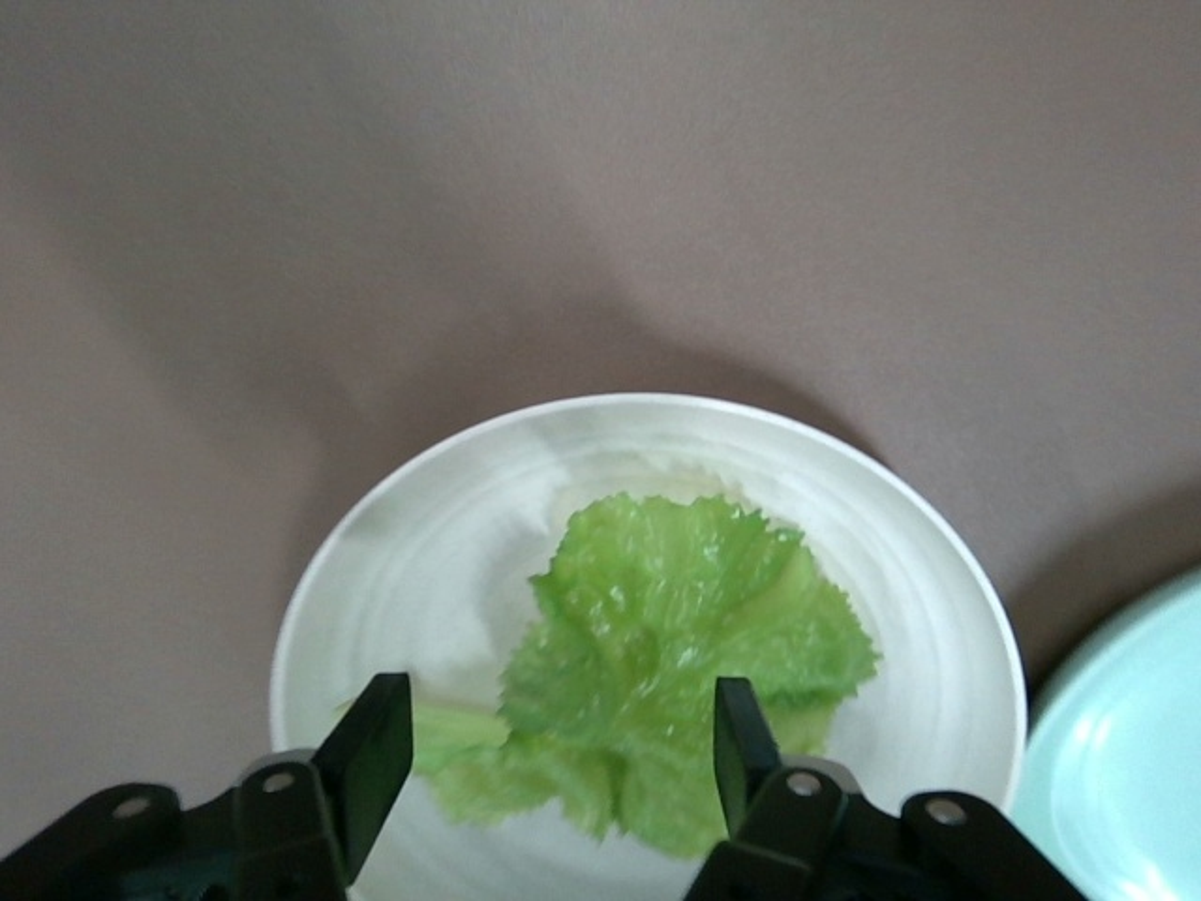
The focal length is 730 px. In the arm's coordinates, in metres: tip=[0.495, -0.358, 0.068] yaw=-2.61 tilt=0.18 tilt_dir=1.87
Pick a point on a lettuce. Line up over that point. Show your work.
Lettuce: at (665, 595)
Going straight down, the gripper lands at: (578, 621)
Offset right in the picture ≈ 0.026 m
Offset up in the picture ≈ 0.008 m
Picture right, in the arm's axes = (cos(yaw), sin(yaw)) = (cos(-2.61), sin(-2.61)) = (-0.862, -0.507)
Picture up, in the arm's axes = (-sin(yaw), cos(yaw)) = (0.507, -0.862)
Move = offset right * picture right + offset up * picture up = 0.026 * (-0.862, -0.507) + 0.008 * (0.507, -0.862) = (-0.018, -0.020) m
New position = tip + move = (0.495, -0.358) + (-0.018, -0.020) = (0.477, -0.378) m
Distance to move = sqrt((-0.018)^2 + (-0.020)^2) = 0.027 m
Lined up before moving (within 0.02 m)? 0.027 >= 0.02, so no
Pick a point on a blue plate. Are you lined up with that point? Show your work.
Blue plate: at (1108, 802)
Going straight down, the gripper lands at: (578, 621)
Offset right in the picture ≈ 0.174 m
Offset up in the picture ≈ -0.075 m
Picture right, in the arm's axes = (cos(yaw), sin(yaw)) = (cos(-2.61), sin(-2.61)) = (-0.862, -0.507)
Picture up, in the arm's axes = (-sin(yaw), cos(yaw)) = (0.507, -0.862)
Move = offset right * picture right + offset up * picture up = 0.174 * (-0.862, -0.507) + (-0.075) * (0.507, -0.862) = (-0.188, -0.024) m
New position = tip + move = (0.495, -0.358) + (-0.188, -0.024) = (0.307, -0.382) m
Distance to move = sqrt((-0.188)^2 + (-0.024)^2) = 0.190 m
Lined up (within 0.02 m)? 0.190 >= 0.02, so no
